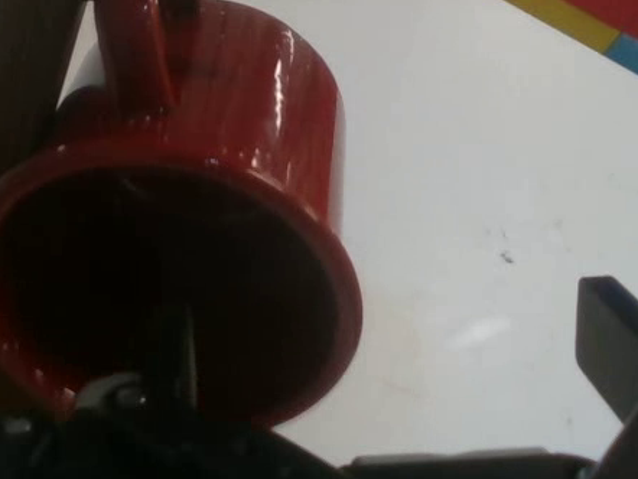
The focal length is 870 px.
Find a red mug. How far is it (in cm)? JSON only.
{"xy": [201, 228], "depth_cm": 28.5}
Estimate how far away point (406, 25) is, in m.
0.511
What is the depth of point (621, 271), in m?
0.428
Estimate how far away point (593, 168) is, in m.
0.479
